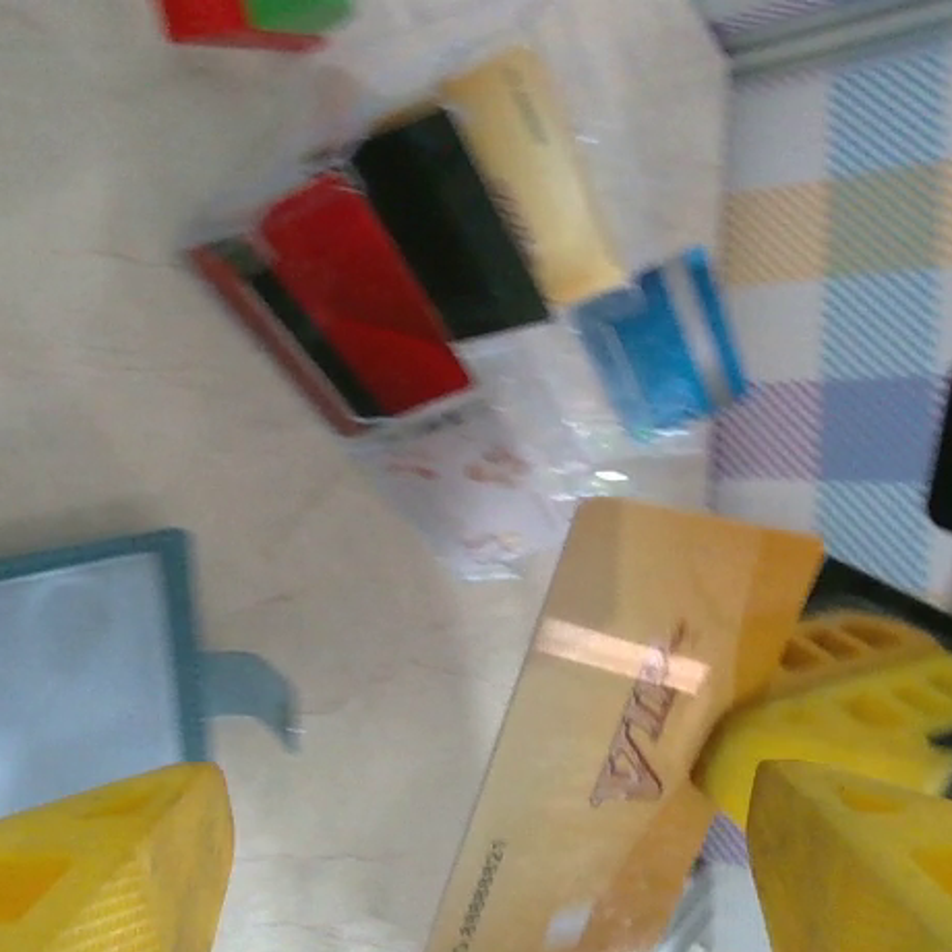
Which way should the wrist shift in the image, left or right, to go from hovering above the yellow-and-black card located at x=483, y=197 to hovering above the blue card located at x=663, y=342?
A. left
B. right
B
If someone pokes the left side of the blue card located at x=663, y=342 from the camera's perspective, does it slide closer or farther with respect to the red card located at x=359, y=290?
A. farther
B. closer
A
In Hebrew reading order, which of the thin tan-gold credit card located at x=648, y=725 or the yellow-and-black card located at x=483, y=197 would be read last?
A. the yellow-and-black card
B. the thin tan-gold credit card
A
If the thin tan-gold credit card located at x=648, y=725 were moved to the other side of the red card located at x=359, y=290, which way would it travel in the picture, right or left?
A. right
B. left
B
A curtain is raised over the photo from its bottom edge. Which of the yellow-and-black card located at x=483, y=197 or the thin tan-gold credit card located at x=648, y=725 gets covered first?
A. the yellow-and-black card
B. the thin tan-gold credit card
B
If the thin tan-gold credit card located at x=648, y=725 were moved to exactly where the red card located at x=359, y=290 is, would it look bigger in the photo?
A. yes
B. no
B
